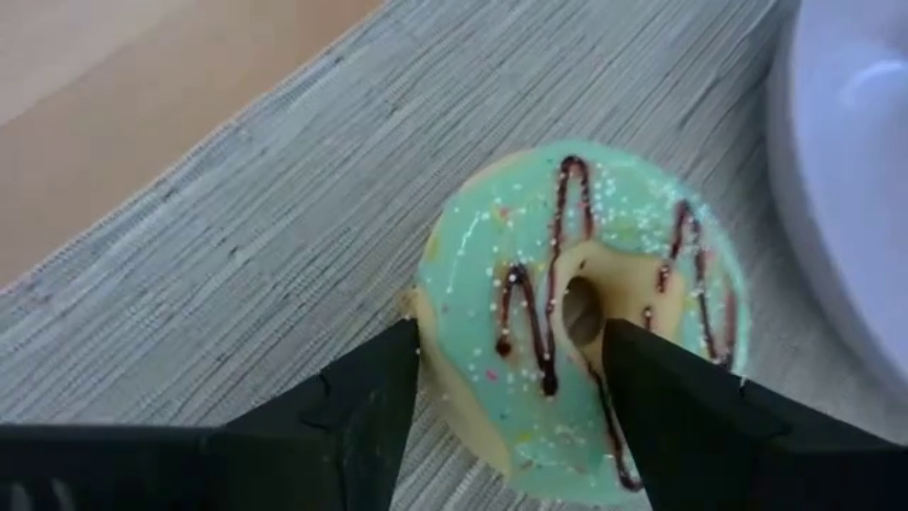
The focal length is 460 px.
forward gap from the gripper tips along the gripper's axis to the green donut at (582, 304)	0.6 centimetres.
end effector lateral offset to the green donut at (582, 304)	Right: 2.0 centimetres.
